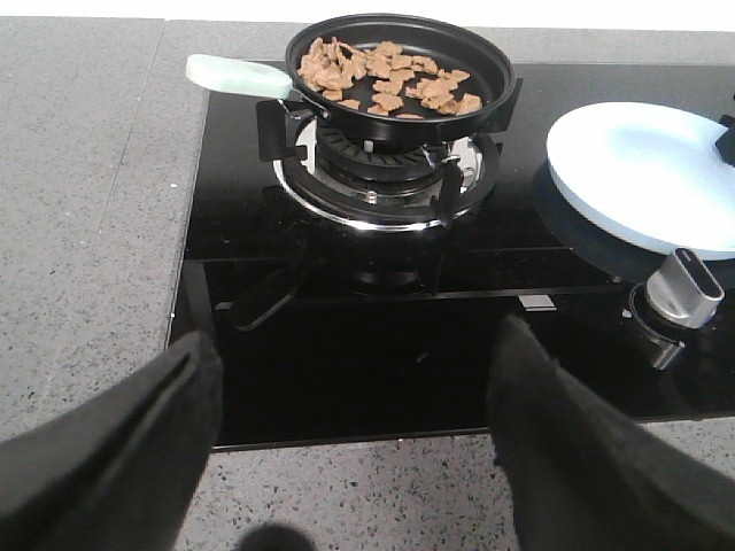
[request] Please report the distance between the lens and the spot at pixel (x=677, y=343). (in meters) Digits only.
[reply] 0.350
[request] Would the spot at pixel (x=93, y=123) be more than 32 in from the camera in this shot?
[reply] No
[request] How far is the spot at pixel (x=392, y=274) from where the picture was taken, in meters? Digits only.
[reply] 0.377
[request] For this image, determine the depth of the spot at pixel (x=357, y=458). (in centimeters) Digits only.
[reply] 28.9
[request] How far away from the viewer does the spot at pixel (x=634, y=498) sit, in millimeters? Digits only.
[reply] 71
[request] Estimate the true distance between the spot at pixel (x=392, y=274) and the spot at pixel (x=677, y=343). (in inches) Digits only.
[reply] 7.1
